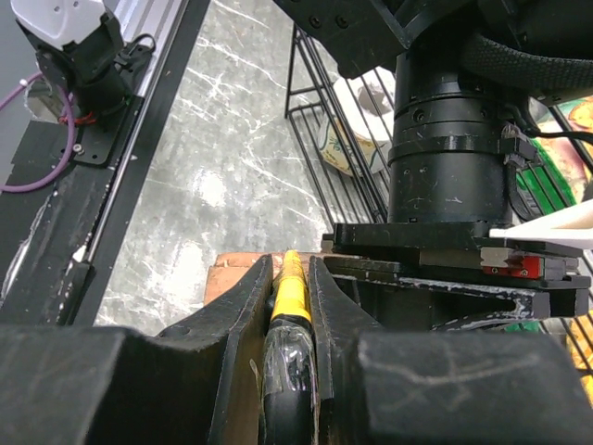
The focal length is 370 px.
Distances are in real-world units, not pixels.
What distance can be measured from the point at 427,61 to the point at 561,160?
36.7cm

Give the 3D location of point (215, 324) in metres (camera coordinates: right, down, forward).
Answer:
(-0.019, 0.023, 0.079)

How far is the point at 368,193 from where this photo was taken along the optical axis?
18.98 inches

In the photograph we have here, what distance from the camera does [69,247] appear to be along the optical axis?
0.43 metres

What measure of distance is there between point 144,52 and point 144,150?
0.516ft

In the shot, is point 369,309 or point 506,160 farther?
point 369,309

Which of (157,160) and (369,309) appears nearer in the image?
(369,309)

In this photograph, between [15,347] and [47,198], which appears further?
[47,198]

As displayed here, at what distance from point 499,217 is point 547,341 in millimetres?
138

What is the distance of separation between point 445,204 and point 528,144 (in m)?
0.05

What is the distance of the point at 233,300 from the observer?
0.314 ft

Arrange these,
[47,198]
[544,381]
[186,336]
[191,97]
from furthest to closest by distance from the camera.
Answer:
[191,97] > [47,198] > [186,336] > [544,381]

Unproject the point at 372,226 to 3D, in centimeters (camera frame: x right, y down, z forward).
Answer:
(3.2, 0.3, 16.8)

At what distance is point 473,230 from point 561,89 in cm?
6.5

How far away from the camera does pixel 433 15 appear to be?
0.460 feet

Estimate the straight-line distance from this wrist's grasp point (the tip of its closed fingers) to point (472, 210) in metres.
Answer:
0.08

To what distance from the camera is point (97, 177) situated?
461mm

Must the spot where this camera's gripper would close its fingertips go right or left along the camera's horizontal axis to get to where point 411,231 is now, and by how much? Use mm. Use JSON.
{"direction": "right", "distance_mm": 50}

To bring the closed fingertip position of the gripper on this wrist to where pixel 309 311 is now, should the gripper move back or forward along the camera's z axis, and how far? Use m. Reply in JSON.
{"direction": "back", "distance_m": 0.051}

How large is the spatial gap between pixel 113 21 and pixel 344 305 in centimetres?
42.6

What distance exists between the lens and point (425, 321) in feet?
0.53

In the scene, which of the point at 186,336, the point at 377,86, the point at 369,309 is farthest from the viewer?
the point at 377,86

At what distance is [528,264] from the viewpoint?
12.5 cm

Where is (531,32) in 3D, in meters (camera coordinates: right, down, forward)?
(0.082, -0.067, 0.129)

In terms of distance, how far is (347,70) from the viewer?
16.9 centimetres

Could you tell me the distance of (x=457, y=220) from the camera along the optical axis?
153 millimetres

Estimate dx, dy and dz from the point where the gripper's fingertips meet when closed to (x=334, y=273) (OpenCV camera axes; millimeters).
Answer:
(22, 9, 38)
